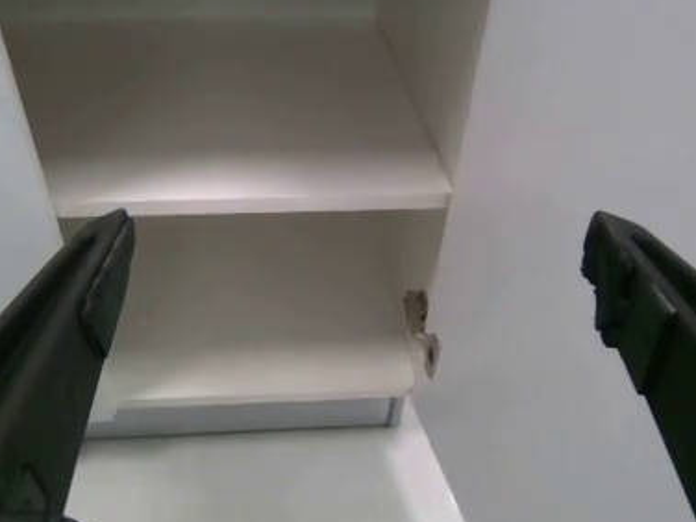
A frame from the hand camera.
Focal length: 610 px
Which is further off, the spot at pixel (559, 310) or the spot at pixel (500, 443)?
The spot at pixel (500, 443).

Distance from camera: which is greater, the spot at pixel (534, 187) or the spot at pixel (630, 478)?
The spot at pixel (534, 187).

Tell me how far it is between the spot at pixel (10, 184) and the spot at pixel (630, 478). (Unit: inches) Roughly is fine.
Approximately 20 inches.

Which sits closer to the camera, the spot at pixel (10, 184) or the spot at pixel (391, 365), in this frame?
The spot at pixel (10, 184).

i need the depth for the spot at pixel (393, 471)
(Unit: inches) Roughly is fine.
Approximately 30 inches.

